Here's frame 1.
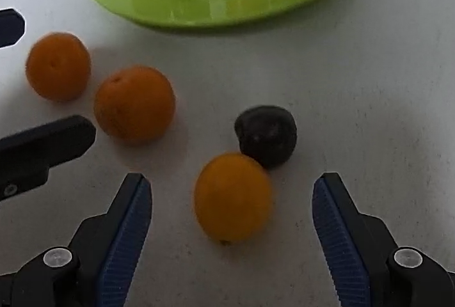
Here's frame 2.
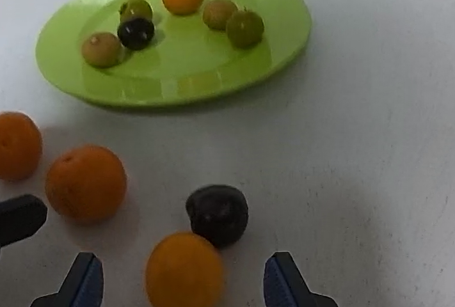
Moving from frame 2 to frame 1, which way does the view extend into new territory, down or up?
Down.
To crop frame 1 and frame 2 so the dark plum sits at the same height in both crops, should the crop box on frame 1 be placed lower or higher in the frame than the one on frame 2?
Higher.
